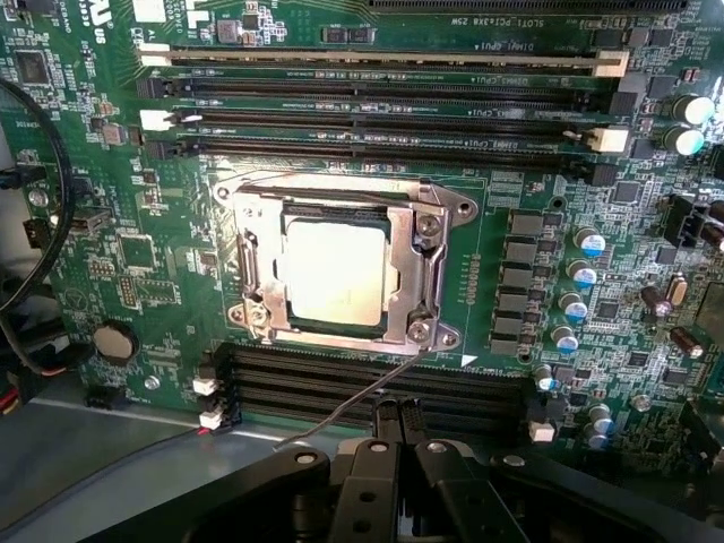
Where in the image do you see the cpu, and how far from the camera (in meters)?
(336,273), 0.174 meters

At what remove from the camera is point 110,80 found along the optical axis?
166 mm

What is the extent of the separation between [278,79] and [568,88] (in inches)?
3.77

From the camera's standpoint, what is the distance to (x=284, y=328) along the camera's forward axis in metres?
0.191

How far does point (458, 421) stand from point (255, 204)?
12.8 cm

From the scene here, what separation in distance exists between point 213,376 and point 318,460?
112mm

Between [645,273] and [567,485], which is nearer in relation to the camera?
[567,485]

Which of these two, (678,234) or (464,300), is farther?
(464,300)

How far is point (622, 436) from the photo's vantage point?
0.194 m

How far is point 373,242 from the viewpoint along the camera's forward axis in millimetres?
167

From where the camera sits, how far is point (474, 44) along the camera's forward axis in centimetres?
14.1

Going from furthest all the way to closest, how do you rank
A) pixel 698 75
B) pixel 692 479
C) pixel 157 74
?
1. pixel 692 479
2. pixel 157 74
3. pixel 698 75

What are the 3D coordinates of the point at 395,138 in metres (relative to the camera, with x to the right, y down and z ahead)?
(0.012, -0.048, 0.156)

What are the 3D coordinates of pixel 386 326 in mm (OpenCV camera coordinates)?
(10, 21, 186)

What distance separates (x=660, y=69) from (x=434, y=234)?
0.280 ft

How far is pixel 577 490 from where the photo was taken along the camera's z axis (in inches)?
3.39

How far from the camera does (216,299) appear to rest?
20.0 cm

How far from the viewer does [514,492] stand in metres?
0.094
